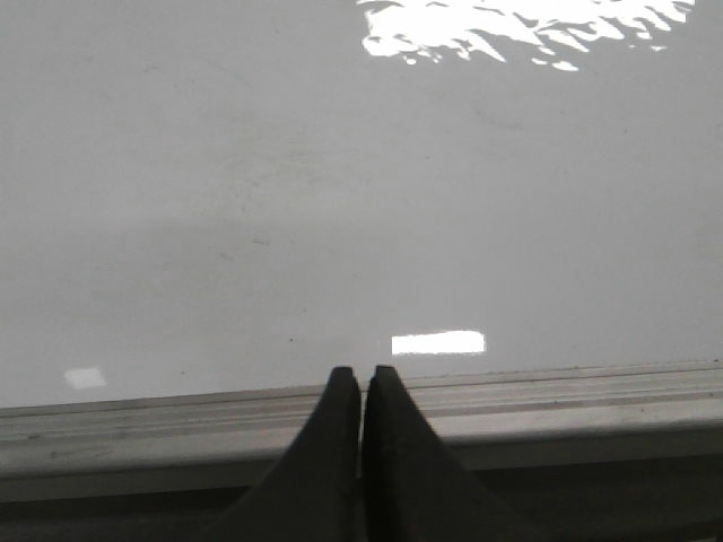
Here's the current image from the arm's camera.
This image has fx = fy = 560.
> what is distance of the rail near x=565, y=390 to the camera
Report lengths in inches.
7 in.
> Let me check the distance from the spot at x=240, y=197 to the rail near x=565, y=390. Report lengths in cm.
12 cm.
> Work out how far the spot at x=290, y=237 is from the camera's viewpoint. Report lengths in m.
0.18 m.
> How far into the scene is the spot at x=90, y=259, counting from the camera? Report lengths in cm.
18 cm.
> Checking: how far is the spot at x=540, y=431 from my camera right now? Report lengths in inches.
7 in.
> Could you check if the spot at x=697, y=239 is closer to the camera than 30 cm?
Yep.
